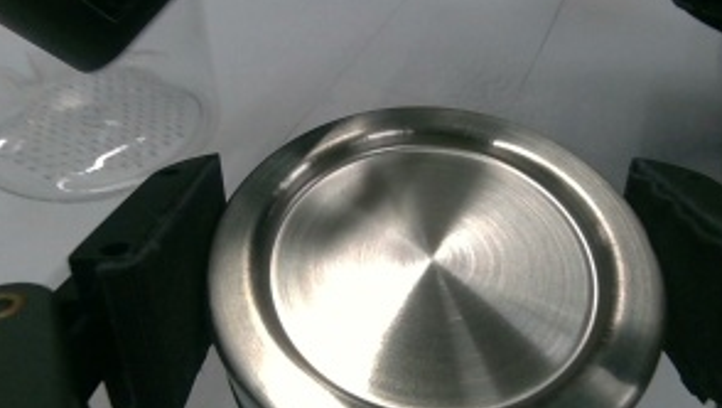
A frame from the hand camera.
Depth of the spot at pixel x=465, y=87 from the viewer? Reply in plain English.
The camera is separated from the spot at pixel x=465, y=87 by 29.0 cm.
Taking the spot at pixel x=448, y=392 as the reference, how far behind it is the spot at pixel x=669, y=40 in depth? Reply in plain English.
Measured from the camera, the spot at pixel x=669, y=40 sits behind the spot at pixel x=448, y=392 by 25.6 cm.
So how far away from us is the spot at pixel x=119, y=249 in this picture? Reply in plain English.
Seen from the camera, the spot at pixel x=119, y=249 lies at a depth of 7.5 cm.
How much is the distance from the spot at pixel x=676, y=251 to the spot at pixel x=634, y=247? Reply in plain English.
Measured in 3D, the distance from the spot at pixel x=676, y=251 to the spot at pixel x=634, y=247 is 0.7 cm.
